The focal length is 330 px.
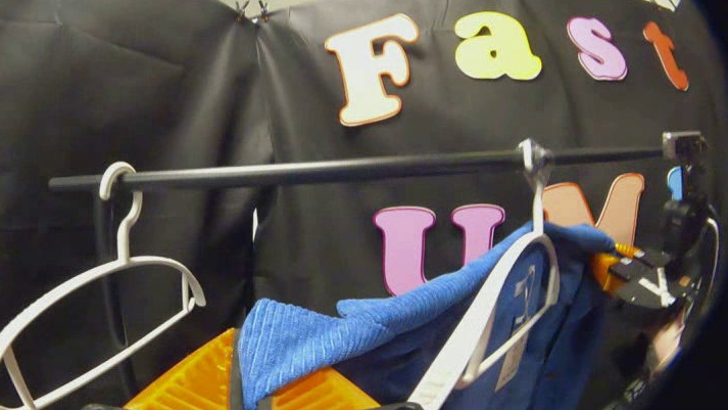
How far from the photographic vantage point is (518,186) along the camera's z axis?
713 mm

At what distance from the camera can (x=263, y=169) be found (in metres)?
0.21

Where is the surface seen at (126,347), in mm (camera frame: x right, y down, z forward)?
(-182, 144, 195)

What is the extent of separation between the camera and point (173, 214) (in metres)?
0.56

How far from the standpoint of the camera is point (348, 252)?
33.48 inches

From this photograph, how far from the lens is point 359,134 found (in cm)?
85.0

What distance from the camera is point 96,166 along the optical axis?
1.239ft

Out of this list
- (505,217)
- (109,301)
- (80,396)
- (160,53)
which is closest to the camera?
(109,301)

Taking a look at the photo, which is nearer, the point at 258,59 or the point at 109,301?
the point at 109,301

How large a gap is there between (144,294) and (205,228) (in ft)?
0.76

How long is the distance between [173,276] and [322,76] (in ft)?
2.42

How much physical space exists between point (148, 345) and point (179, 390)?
57.0cm

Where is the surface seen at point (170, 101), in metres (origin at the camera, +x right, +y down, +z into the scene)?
(-0.391, -0.247, 0.556)

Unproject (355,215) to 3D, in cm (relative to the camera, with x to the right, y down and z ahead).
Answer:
(-2.1, 3.0, 85.2)

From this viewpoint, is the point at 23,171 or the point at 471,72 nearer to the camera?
the point at 23,171

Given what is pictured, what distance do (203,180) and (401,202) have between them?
644mm

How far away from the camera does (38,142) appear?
0.27 metres

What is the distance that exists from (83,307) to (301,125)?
0.77m

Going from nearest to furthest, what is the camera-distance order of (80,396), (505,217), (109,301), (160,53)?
(109,301)
(80,396)
(160,53)
(505,217)

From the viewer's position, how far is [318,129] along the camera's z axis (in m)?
0.89

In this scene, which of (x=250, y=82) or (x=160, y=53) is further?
(x=250, y=82)

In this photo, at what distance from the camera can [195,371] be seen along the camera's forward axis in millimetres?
89

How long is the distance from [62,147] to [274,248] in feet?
2.16
